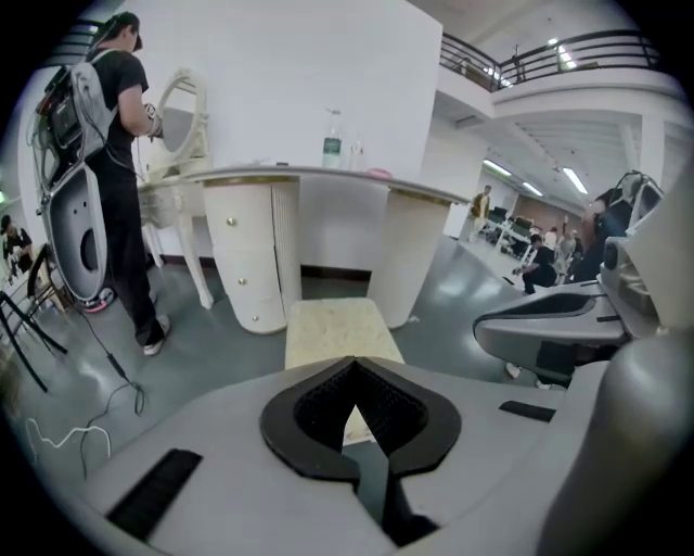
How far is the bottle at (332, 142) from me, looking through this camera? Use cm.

It's about 65 cm away.

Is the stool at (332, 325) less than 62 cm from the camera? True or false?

true

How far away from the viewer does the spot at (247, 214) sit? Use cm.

Depth: 46 cm.

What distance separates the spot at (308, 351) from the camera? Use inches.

I'd say 12 in.

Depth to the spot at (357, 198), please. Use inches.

Estimated at 38 in.

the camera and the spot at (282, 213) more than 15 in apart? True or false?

true

